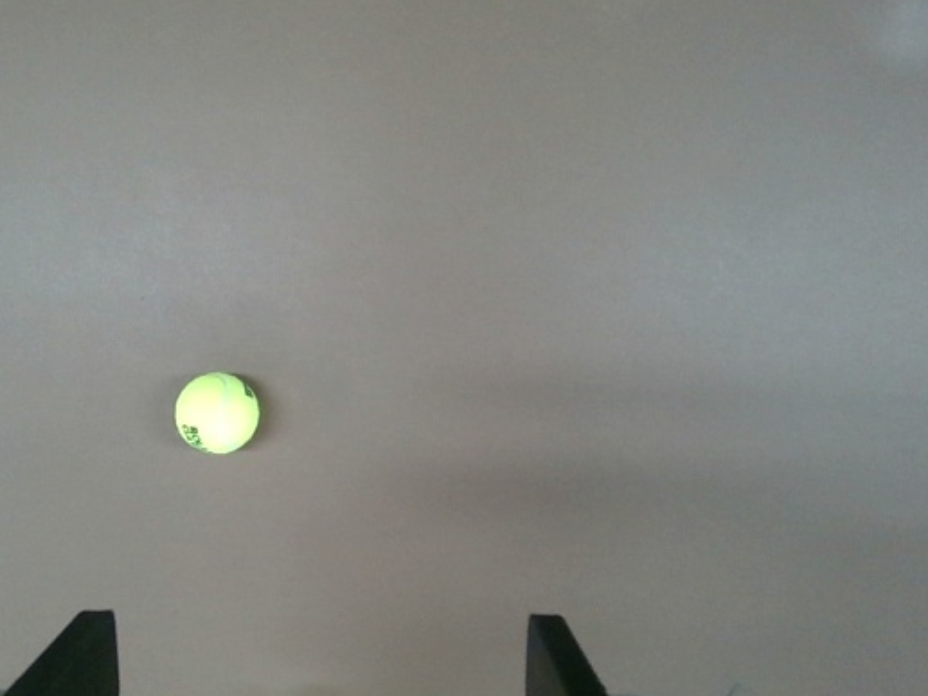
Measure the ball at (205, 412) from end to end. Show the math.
True size ≈ 6.7 cm
Opposite edges: (175, 412), (258, 412)
Size in pixels = 258 - 175 = 83 px
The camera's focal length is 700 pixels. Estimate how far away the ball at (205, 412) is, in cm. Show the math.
Distance from the camera = focal length * true size / size in pixels = 700 * 6.7 / 83 = 56.5 cm
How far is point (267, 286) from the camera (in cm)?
60.5
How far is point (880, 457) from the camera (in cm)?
63.0
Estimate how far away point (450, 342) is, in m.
0.61
